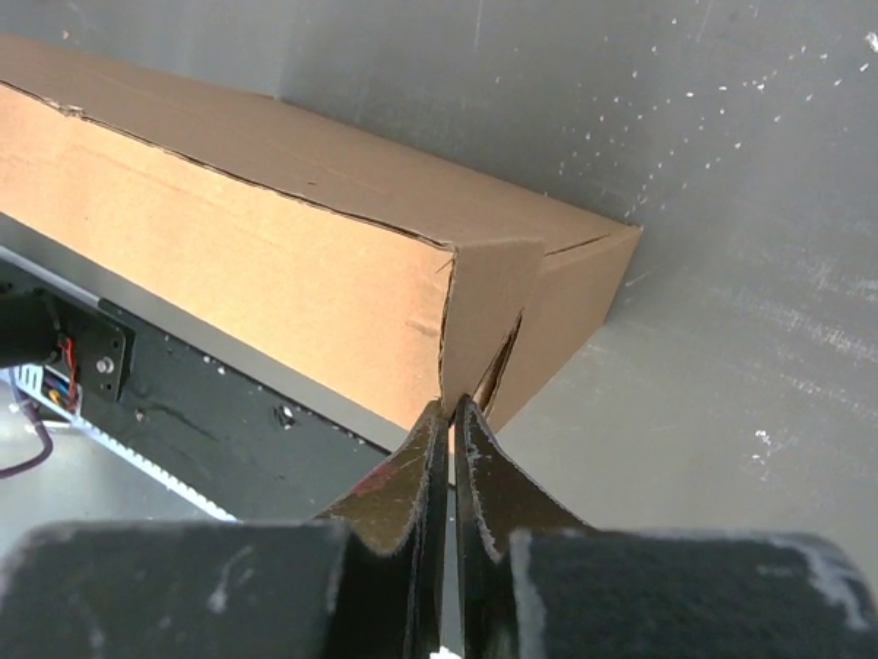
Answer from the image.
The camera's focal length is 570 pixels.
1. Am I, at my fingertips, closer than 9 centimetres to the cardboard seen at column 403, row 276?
Yes.
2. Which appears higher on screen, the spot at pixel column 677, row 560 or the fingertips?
The fingertips.
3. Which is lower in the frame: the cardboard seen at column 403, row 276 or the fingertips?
The fingertips.
